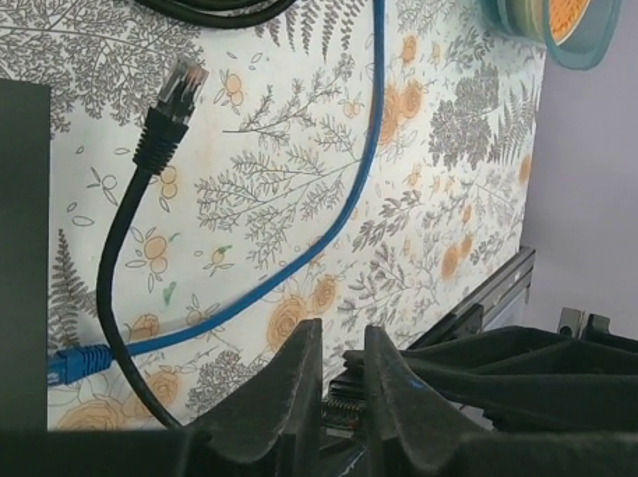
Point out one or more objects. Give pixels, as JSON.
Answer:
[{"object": "blue cable", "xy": [344, 215]}]

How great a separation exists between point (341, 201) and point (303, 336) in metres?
0.275

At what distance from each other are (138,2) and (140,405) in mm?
196

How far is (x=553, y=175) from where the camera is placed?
0.755 metres

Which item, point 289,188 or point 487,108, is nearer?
point 289,188

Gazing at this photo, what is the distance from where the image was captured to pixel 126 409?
11.19 inches

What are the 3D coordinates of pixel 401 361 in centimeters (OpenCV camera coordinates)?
(1.7, 2.5, 10.9)

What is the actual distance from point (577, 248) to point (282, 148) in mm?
590

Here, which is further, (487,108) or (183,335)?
(487,108)

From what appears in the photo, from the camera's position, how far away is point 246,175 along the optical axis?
1.039ft

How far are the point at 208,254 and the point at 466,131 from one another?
0.335 metres

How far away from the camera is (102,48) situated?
0.236 metres

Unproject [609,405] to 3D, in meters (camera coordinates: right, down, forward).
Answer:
(0.078, 0.045, 0.141)

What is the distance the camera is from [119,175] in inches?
10.02

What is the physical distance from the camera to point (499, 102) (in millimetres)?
589

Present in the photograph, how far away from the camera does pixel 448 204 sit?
0.544 meters

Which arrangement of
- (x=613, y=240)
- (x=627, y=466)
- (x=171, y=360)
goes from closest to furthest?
(x=627, y=466) < (x=171, y=360) < (x=613, y=240)

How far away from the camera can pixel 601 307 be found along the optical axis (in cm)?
77.7
